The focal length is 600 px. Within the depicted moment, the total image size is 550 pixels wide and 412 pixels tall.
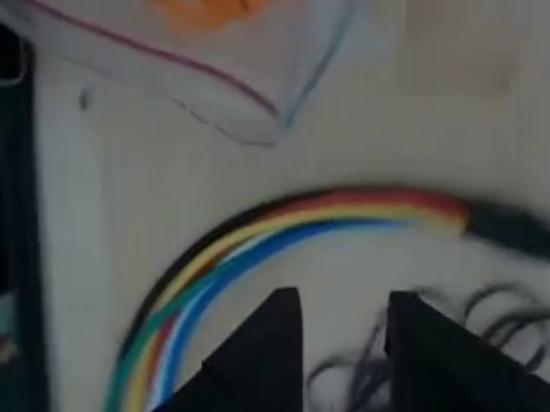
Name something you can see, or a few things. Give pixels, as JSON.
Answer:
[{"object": "multicoloured cables", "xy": [237, 249]}]

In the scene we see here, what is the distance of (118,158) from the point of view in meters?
0.271

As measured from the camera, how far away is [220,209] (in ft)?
0.878

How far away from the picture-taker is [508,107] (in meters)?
0.233

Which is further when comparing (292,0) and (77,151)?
(77,151)

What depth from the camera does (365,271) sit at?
26.1 cm

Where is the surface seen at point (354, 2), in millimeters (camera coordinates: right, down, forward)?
(32, -81, 234)

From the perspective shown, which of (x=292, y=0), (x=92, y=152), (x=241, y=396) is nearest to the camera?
(x=241, y=396)

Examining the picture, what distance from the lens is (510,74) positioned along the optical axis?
0.755 feet

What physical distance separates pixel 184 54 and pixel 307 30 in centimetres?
5.4

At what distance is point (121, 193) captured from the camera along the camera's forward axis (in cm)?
27.5

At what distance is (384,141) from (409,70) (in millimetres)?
30

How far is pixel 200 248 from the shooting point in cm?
27.4

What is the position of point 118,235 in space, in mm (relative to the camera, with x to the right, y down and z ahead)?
(-74, 14, 281)

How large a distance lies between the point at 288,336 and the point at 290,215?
0.562ft

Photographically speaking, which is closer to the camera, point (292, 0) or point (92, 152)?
point (292, 0)

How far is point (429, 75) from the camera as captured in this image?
0.236 metres

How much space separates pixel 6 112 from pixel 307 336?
174 millimetres
